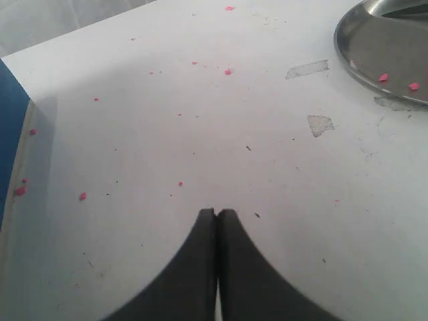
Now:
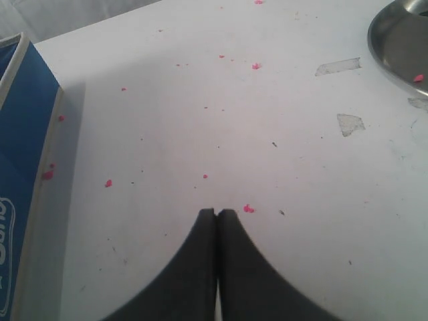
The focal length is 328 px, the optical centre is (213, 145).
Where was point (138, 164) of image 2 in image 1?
[113, 174]
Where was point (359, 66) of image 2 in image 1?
[327, 68]
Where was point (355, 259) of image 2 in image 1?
[328, 257]
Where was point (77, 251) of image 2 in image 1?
[51, 268]
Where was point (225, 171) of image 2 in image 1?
[200, 177]
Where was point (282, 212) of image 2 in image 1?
[257, 215]
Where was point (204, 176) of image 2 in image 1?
[180, 184]
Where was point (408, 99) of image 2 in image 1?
[375, 98]
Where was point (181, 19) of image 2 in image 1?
[153, 27]
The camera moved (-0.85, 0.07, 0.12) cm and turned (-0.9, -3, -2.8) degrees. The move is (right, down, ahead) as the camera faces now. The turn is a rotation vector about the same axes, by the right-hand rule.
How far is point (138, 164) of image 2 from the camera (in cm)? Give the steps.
Same point in image 1: (113, 174)
Lens distortion: small
Without the rotation = (113, 174) rotated by (0.9, 3, 2.8) degrees = (130, 164)
Shift in x = 130 − 138 = -8 px, too small to triangulate
Estimated depth ≈ 34.3 cm
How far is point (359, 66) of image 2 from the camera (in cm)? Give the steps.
Same point in image 1: (327, 68)
Lens distortion: small
Without the rotation = (327, 68) rotated by (0.9, 3, 2.8) degrees = (351, 67)
Shift in x = 351 − 359 = -8 px, too small to triangulate
Estimated depth ≈ 37.4 cm
